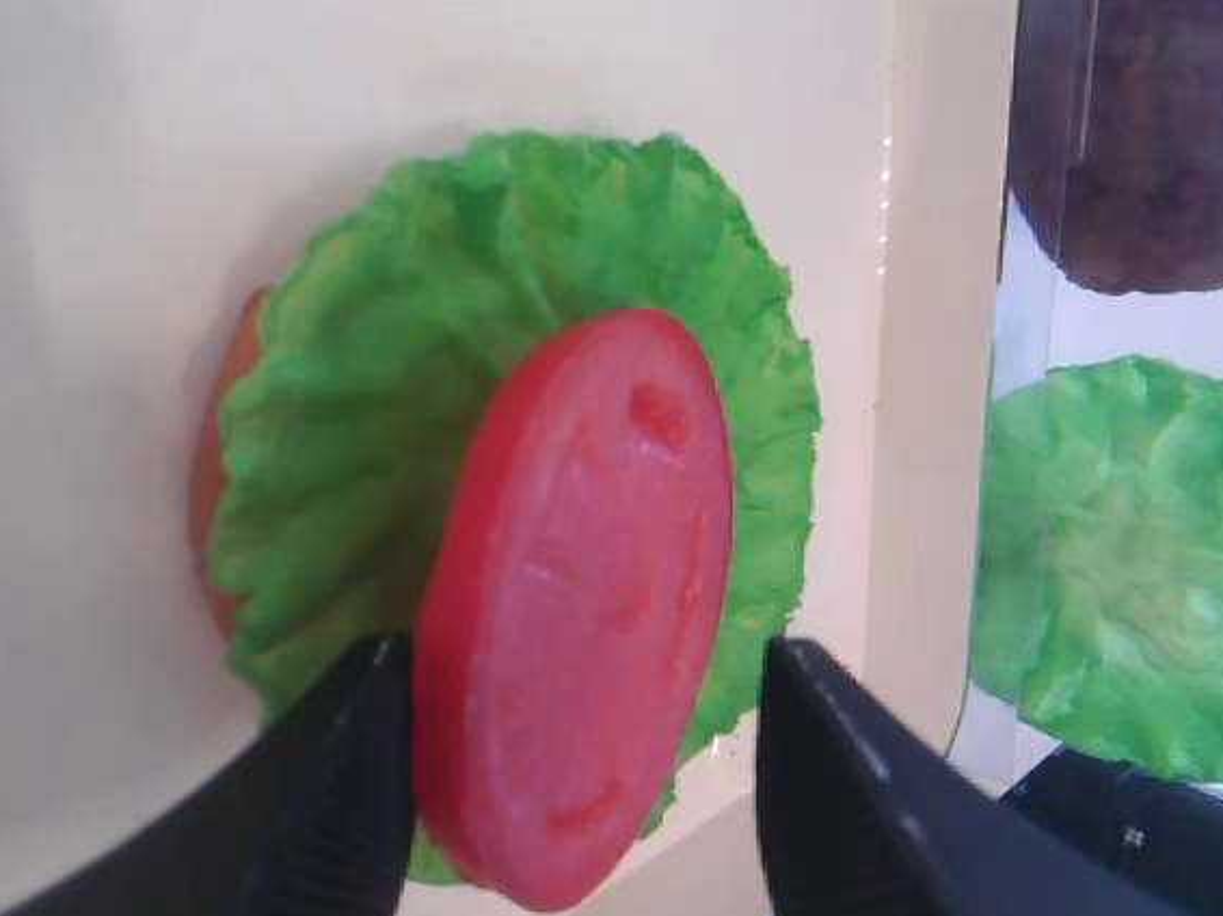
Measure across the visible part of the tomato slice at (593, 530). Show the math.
Actual span ≈ 7.0 cm
Edge pixels: (492, 888), (656, 313)
Span in the image = √((656 - 492)² + (888 - 313)²) = 598 px
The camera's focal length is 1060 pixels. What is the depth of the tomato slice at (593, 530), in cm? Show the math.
Distance from the camera = focal length · actual span / span in the image = 1060 · 7.0 / 598 = 12.4 cm
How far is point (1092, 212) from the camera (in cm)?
24.1
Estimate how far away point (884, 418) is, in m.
0.256
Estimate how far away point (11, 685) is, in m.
0.134
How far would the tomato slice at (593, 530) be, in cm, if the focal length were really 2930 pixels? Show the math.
Distance from the camera = focal length · actual span / span in the image = 2930 · 7.0 / 598 = 34.3 cm
